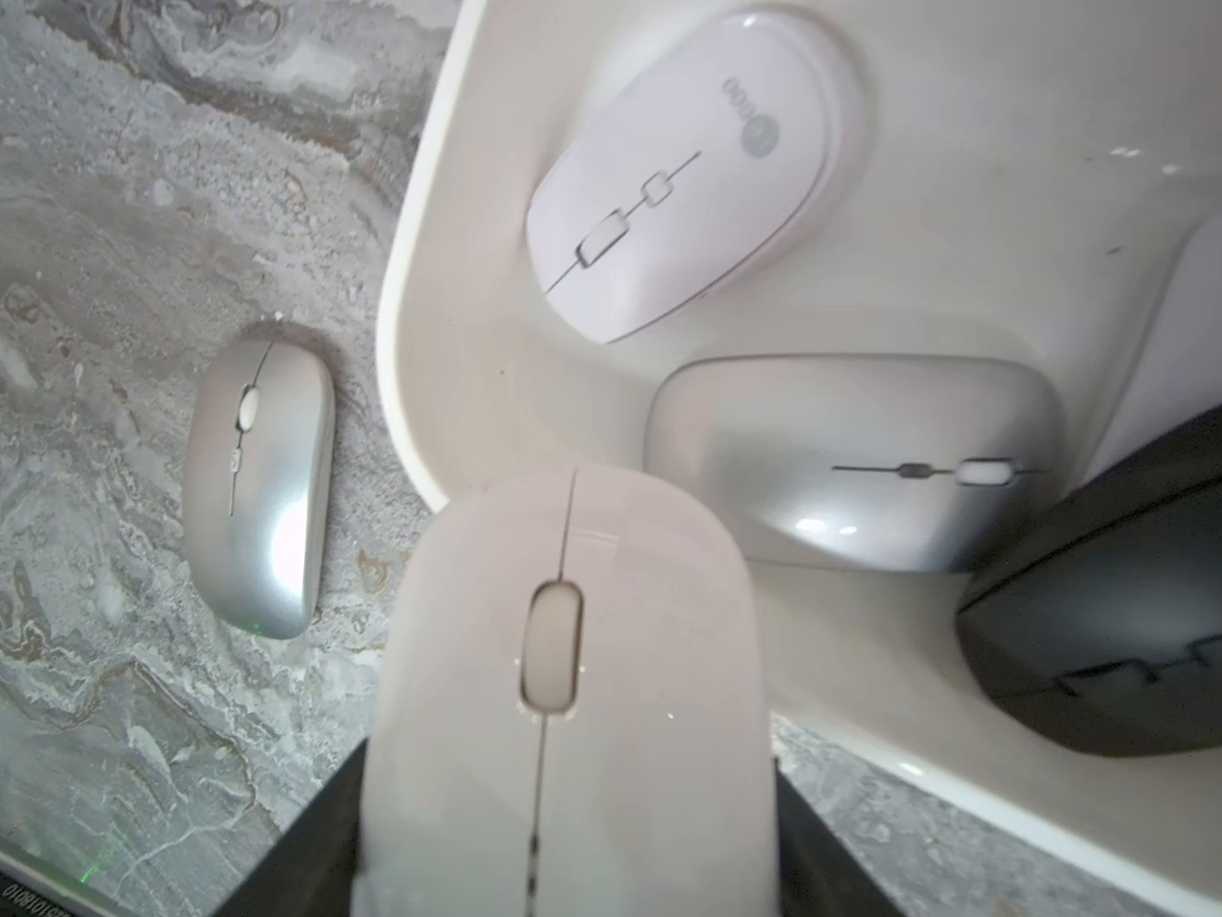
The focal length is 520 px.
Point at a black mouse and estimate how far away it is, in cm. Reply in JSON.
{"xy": [1149, 623], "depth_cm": 11.7}
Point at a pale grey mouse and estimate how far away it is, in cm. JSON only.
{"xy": [259, 454], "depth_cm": 18.7}
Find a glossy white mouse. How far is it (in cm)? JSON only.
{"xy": [566, 796], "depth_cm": 6.0}
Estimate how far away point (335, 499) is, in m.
0.21
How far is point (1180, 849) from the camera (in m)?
0.10
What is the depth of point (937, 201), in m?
0.15
